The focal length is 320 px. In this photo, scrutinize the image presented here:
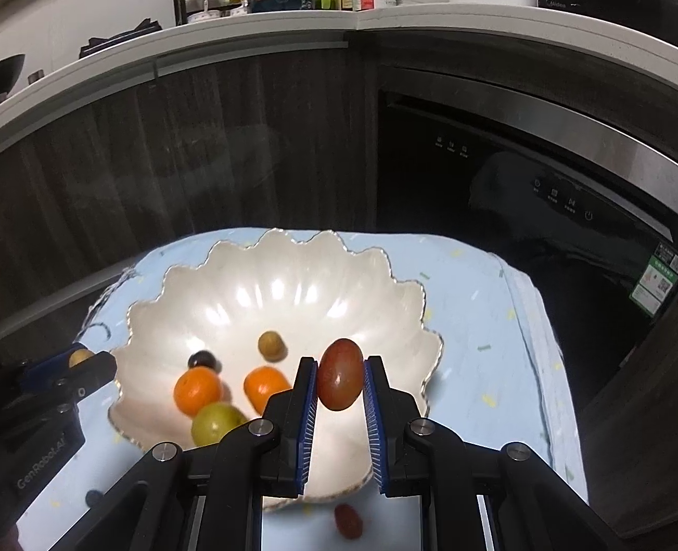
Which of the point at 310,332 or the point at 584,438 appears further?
the point at 584,438

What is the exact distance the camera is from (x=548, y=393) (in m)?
0.239

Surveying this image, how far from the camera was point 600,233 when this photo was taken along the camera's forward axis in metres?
0.289

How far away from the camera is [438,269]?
1.270ft

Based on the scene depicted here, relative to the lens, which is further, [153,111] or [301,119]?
[301,119]

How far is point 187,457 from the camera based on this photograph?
0.066 metres

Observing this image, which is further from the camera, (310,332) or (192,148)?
(192,148)

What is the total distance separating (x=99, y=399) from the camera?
0.254 meters

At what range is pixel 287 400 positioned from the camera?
0.090m

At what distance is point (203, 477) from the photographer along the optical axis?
62mm

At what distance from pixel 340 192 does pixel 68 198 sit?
57.0cm

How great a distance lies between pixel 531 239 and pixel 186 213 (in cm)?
59.0

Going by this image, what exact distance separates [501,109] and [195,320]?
0.462 metres

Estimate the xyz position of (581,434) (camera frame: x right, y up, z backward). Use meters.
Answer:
(0.411, -0.266, -0.373)

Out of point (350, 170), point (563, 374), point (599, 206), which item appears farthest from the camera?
point (350, 170)

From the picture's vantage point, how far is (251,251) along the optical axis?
0.351m

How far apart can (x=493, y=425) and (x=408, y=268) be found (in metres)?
0.220

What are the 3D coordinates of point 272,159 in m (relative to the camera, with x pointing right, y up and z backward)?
(-0.128, 0.225, -0.583)

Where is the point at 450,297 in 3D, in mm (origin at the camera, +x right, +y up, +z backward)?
(127, -25, -350)

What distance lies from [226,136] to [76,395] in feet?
1.664

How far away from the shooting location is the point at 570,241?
13.21 inches

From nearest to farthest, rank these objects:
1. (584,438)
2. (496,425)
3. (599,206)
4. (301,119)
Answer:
(496,425) → (599,206) → (584,438) → (301,119)
